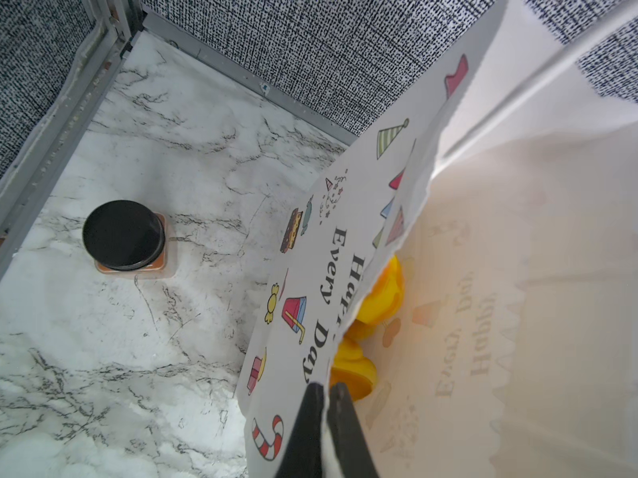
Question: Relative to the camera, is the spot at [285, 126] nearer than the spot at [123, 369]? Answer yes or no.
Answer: no

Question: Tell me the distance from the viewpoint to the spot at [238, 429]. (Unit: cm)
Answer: Roughly 27 centimeters from the viewpoint.

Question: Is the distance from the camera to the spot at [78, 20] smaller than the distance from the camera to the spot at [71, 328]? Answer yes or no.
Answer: no

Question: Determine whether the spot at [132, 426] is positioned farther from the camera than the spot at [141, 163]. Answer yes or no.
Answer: no

